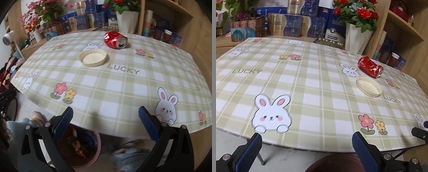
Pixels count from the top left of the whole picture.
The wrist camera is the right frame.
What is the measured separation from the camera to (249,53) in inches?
14.45

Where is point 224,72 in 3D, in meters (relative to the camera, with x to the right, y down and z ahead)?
(-0.278, -0.049, 0.245)

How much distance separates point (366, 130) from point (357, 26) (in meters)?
0.54

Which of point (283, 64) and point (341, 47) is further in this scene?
point (341, 47)

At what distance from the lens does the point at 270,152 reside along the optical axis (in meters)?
0.52

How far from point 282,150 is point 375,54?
0.86 metres

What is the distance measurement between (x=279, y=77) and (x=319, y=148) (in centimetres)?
20.0

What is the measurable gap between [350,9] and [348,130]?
0.61 meters

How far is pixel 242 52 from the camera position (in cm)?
36.7

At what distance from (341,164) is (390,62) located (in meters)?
0.78

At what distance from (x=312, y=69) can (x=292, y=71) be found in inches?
2.54

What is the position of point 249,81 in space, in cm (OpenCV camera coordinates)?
(-17.7, -1.6, 24.3)

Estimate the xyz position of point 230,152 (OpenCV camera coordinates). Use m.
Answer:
(-0.525, 0.373, 0.423)

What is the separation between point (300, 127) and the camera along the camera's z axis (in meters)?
0.18

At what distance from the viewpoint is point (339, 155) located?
306 mm

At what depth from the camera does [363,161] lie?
0.254ft

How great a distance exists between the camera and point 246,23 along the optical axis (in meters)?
0.51

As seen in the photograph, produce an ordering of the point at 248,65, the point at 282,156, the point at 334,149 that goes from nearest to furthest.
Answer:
1. the point at 334,149
2. the point at 248,65
3. the point at 282,156

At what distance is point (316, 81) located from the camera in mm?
305

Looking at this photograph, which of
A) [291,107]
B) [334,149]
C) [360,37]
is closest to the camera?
[334,149]

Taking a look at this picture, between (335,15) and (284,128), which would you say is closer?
(284,128)

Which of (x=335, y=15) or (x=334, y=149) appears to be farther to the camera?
(x=335, y=15)

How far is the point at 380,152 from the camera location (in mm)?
71
